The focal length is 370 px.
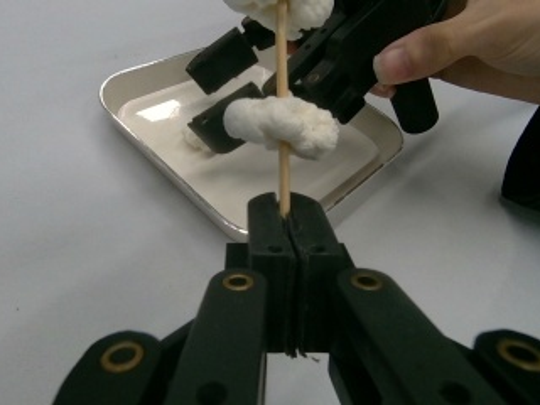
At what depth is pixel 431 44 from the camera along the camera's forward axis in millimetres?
155

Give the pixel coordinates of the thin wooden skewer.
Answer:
(282, 75)

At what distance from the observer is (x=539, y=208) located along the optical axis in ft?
0.804

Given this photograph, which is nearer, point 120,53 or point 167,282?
point 167,282

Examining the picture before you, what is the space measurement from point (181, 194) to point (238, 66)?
0.296ft

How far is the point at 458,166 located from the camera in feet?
0.877

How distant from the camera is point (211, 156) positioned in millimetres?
214

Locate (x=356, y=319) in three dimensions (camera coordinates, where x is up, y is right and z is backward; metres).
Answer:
(-0.019, 0.014, -0.060)

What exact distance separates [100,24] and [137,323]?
10.04 inches

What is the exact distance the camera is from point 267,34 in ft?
0.697

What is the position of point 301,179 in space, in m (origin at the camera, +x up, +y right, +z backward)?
(0.013, 0.018, -0.219)

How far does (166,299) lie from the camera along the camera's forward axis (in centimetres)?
15.2

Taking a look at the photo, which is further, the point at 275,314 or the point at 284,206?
the point at 284,206

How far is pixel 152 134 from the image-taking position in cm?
21.4

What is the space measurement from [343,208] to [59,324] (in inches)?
5.98

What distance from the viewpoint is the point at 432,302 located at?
185 mm

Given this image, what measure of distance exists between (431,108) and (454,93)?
147mm
